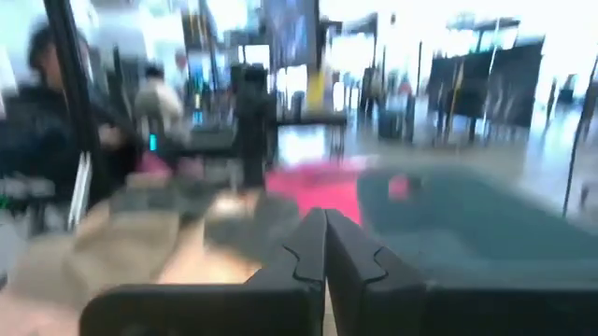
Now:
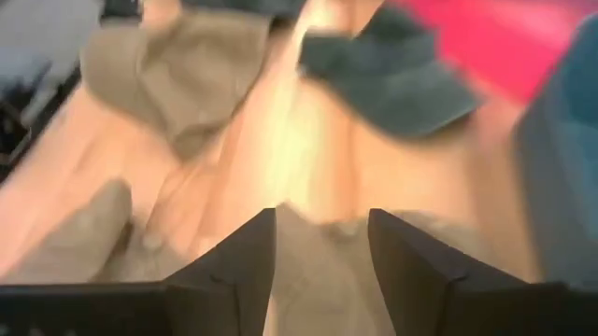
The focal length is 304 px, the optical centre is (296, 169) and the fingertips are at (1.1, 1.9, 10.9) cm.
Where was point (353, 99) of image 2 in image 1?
[247, 253]
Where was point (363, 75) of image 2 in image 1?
[252, 235]
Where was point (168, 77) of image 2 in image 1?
[92, 259]
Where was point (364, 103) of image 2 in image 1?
[255, 252]
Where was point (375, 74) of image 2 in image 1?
[260, 233]
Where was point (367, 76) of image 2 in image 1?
[255, 235]
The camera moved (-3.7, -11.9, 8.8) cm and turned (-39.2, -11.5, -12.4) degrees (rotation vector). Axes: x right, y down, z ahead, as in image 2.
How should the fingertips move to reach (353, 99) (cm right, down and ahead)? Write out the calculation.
Match in image 1: (247, 253)
Lens distortion: small
Corrected for the turn = (247, 253) rotated by (39.2, 11.5, 12.4) degrees = (316, 30)
Disparity in y = 30 − 99 = -69 px
Pixels from centre = 30 − 169 = -139 px
Depth = (focal length × move down − pixels from centre × move ahead) / disparity = (304 × (-11.9) − (-139) × 8.8) / (-69) = (-3617.6 − (-1223.2)) / (-69) = -2394.4 / (-69) = 34.7 cm
Right of the camera = (x − centre x) × depth / focal length = (353 − 296) × 34.7 / 304 = 6.5 cm
Down from the camera = (y − centre y) × depth / focal length = (99 − 169) × 34.7 / 304 = -8.0 cm
From the fingertips = (right, down, depth) − fingertips = (6.5, -8.0, 34.7) − (1.1, 1.9, 10.9) = (5.4, -9.9, 23.8) cm
Between the fingers? no
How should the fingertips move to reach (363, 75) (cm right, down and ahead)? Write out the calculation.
Match in image 1: (252, 235)
Lens distortion: small
Corrected for the turn = (252, 235) rotated by (39.2, 11.5, 12.4) degrees = (325, 11)
Disparity in y = 11 − 75 = -64 px
Pixels from centre = 11 − 169 = -158 px
Depth = (focal length × move down − pixels from centre × move ahead) / disparity = (304 × (-11.9) − (-158) × 8.8) / (-64) = (-3617.6 − (-1390.4)) / (-64) = -2227.2 / (-64) = 34.8 cm
Right of the camera = (x − centre x) × depth / focal length = (363 − 296) × 34.8 / 304 = 7.7 cm
Down from the camera = (y − centre y) × depth / focal length = (75 − 169) × 34.8 / 304 = -10.8 cm
From the fingertips = (right, down, depth) − fingertips = (7.7, -10.8, 34.8) − (1.1, 1.9, 10.9) = (6.6, -12.7, 23.9) cm
Between the fingers? no
